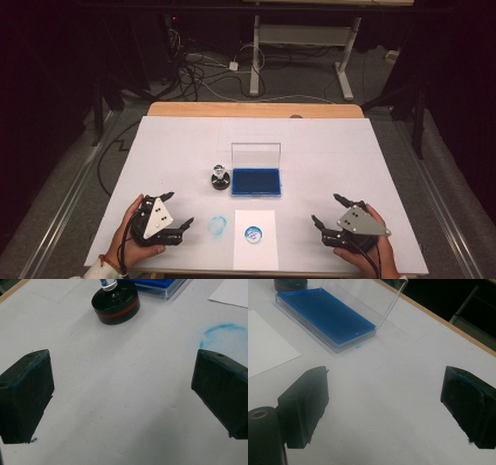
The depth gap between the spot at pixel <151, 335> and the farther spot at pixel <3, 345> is 7.0 cm.
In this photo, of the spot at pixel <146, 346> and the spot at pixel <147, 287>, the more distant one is the spot at pixel <147, 287>.
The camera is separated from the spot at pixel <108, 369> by 17.3 cm.
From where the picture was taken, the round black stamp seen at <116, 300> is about 19.2 cm away.
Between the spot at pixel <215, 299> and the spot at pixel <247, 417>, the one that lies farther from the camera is the spot at pixel <215, 299>.
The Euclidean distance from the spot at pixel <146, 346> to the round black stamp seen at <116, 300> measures 6.0 cm.
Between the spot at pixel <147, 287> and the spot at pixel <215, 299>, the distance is 7.3 cm.
